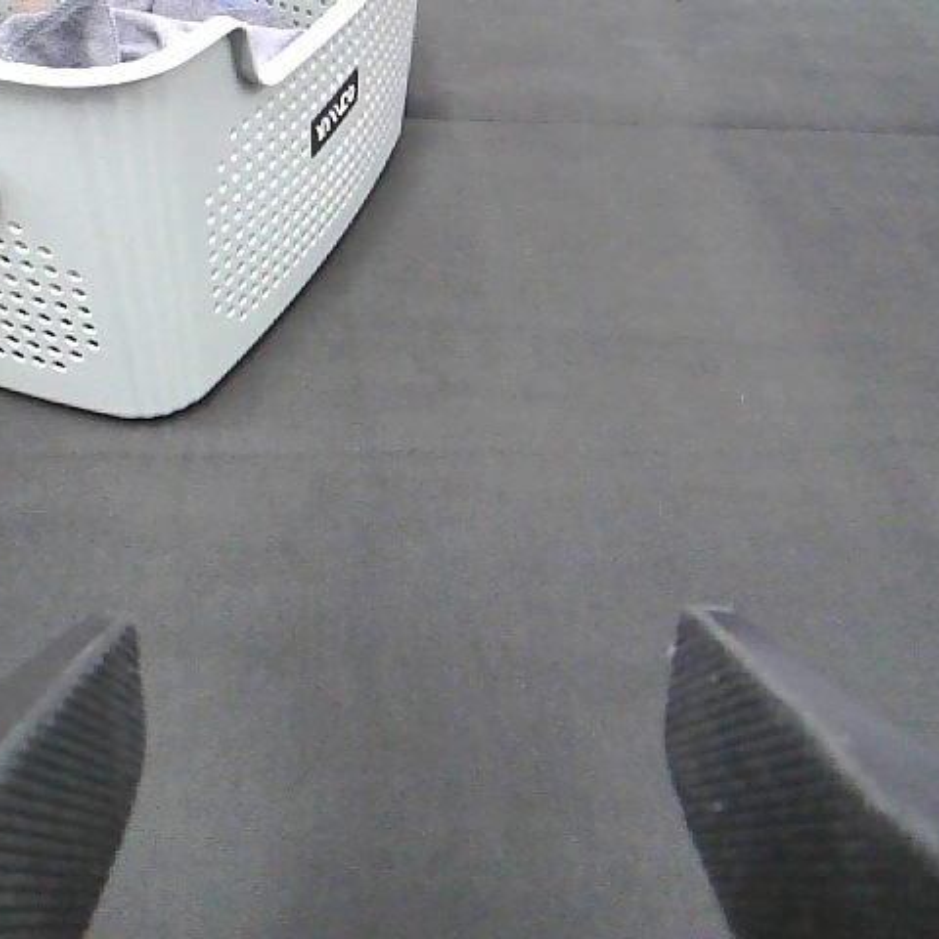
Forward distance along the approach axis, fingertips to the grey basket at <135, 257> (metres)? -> 0.298
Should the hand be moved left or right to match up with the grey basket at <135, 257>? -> left
